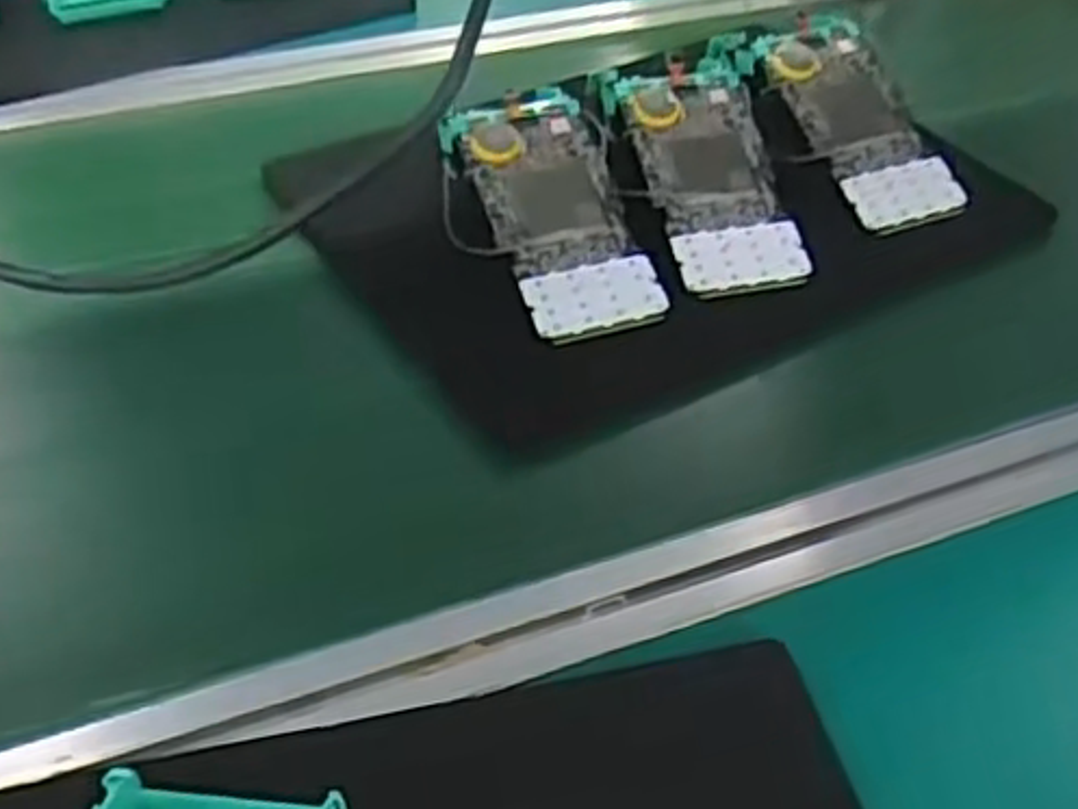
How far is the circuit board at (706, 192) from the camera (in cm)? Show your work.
Edge pixels: (668, 61), (755, 291)
Physical size ≈ 12.7 cm
Size in pixels = √((755 − 668)² + (291 − 61)²) = 246 px
Focal length ≈ 1250 px
Depth = focal length × physical size / size in pixels = 1250 × 12.7 / 246 = 64.5 cm
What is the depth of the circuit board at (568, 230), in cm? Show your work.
Edge pixels: (505, 96), (603, 335)
Physical size ≈ 12.7 cm
Size in pixels = √((603 − 505)² + (335 − 96)²) = 258 px
Depth = focal length × physical size / size in pixels = 1250 × 12.7 / 258 = 61.5 cm
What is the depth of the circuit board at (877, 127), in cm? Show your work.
Edge pixels: (796, 32), (926, 223)
Physical size ≈ 12.7 cm
Size in pixels = √((926 − 796)² + (223 − 32)²) = 231 px
Depth = focal length × physical size / size in pixels = 1250 × 12.7 / 231 = 68.7 cm
